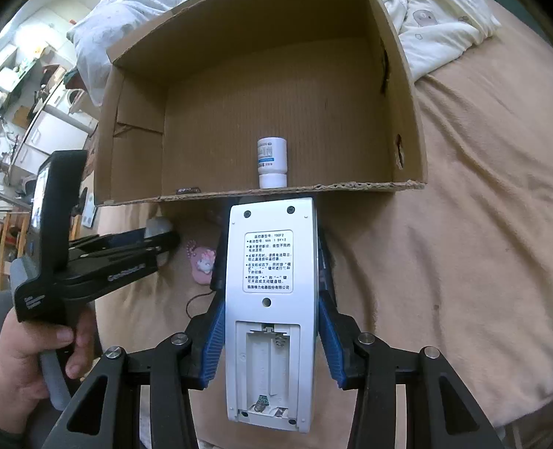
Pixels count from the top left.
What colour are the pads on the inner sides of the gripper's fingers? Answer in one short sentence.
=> The pads are blue.
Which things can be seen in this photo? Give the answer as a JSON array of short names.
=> ["cardboard box", "small bottle", "remote control", "pink toy", "gripper", "hand", "cloth"]
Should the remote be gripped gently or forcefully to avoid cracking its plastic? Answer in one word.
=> Gently
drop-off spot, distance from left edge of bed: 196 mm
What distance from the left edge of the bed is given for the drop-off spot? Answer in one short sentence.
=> The given distance is 196 mm.
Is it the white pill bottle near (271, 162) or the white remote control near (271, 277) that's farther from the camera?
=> The white pill bottle.
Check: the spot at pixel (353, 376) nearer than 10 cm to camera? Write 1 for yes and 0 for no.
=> 1
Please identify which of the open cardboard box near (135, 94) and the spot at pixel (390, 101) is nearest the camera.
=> The spot at pixel (390, 101).
